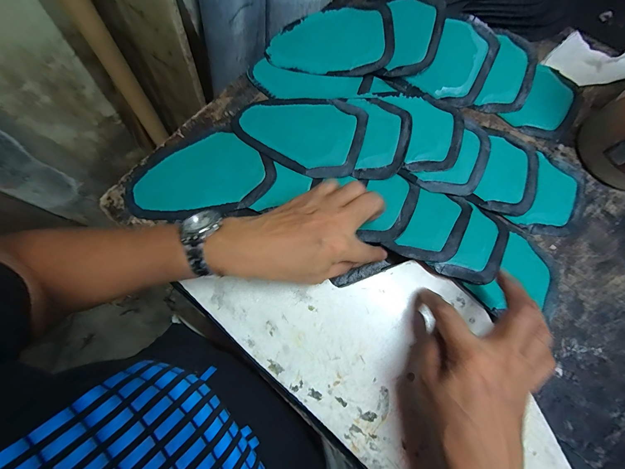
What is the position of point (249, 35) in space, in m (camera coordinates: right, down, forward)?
(-0.101, -0.320, 0.469)

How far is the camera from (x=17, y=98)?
638mm

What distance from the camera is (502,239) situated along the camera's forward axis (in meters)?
0.309

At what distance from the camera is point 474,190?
1.090ft

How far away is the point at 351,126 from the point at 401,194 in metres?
0.103

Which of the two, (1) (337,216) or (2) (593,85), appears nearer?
(1) (337,216)

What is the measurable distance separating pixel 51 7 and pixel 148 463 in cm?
83.8

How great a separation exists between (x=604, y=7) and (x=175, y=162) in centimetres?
62.6

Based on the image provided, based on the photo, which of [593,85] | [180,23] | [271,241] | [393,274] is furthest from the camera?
[180,23]

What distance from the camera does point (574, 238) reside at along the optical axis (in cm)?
32.7

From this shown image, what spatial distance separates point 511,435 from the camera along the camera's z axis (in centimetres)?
19.6

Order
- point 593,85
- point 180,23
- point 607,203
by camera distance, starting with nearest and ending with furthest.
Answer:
point 607,203 < point 593,85 < point 180,23

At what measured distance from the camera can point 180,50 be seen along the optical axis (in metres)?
0.509

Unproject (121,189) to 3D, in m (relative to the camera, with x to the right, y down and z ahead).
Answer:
(-0.227, -0.054, 0.346)

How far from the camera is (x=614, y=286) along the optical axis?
1.022 ft

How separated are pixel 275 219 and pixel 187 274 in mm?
94

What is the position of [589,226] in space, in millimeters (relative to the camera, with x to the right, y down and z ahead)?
(314, -10, 330)

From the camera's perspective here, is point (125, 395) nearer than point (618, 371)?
Yes

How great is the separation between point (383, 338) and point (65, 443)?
0.234 m

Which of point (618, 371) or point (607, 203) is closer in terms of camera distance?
point (618, 371)

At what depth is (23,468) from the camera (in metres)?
0.138

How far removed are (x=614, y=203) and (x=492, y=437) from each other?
32.4cm

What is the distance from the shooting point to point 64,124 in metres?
0.744
